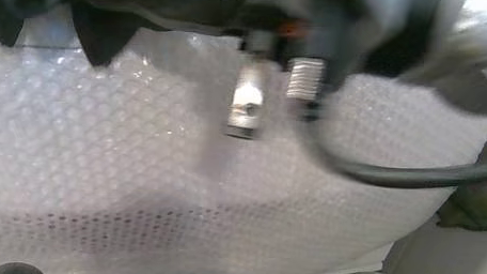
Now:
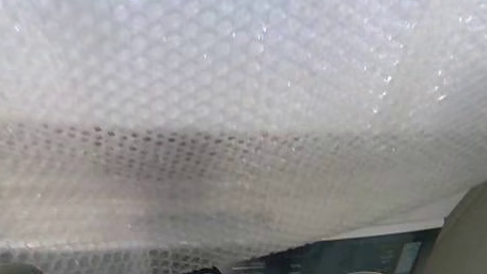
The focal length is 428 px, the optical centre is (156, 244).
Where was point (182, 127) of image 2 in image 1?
[124, 208]
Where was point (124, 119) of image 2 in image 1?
[72, 205]
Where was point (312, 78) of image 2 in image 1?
[229, 162]
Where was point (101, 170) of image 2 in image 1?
[56, 250]
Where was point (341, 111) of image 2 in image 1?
[259, 185]
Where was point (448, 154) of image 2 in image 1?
[363, 209]
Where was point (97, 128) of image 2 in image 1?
[50, 214]
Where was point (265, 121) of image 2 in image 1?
[195, 198]
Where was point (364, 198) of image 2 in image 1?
[297, 253]
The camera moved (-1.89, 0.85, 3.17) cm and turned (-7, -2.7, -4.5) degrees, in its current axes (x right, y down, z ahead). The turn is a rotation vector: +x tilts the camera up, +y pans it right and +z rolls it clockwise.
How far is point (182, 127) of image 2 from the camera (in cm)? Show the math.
Match in image 1: (124, 208)
Lens distortion: small
Without the rotation = (124, 208) rotated by (7, 2.7, 4.5) degrees = (149, 153)
Shift in x = 149 - 182 = -33 px
Pixels from centre = 149 - 156 = -7 px
Depth = (focal length * move right - pixels from centre * move ahead) / shift = (428 * (-1.89) - (-7) * 3.17) / (-33) = (-808.92 - (-22.19)) / (-33) = -786.73 / (-33) = 23.8 cm
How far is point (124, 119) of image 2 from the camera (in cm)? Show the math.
Match in image 1: (72, 205)
Lens distortion: small
Without the rotation = (72, 205) rotated by (7, 2.7, 4.5) degrees = (97, 146)
Shift in x = 97 - 124 = -27 px
Pixels from centre = 97 - 156 = -59 px
Depth = (focal length * move right - pixels from centre * move ahead) / shift = (428 * (-1.89) - (-59) * 3.17) / (-27) = (-808.92 - (-187.03)) / (-27) = -621.89 / (-27) = 23.0 cm
